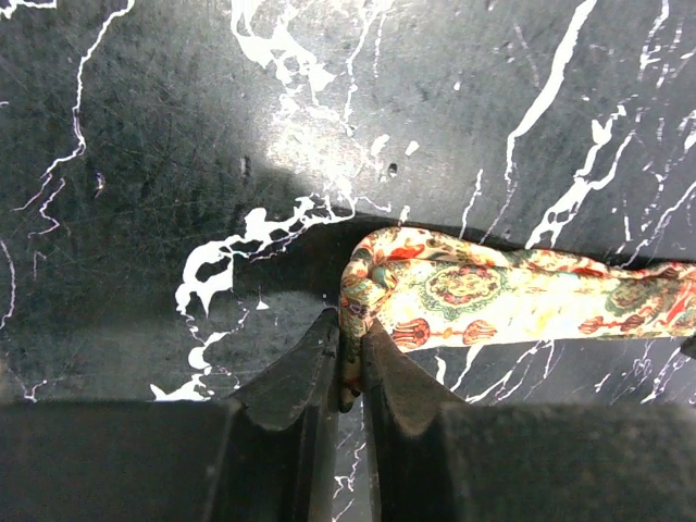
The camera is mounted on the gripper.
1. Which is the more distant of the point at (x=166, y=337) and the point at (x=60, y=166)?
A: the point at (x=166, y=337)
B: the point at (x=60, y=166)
A
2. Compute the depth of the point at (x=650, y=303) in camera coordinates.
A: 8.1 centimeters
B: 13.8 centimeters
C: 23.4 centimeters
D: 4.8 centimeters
C
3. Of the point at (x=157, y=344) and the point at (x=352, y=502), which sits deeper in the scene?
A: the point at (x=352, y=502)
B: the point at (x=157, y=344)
A
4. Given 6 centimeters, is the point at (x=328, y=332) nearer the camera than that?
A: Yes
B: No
B
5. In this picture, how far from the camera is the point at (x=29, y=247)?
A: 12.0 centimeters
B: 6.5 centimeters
A
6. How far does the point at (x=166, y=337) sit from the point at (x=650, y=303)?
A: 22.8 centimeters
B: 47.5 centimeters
A
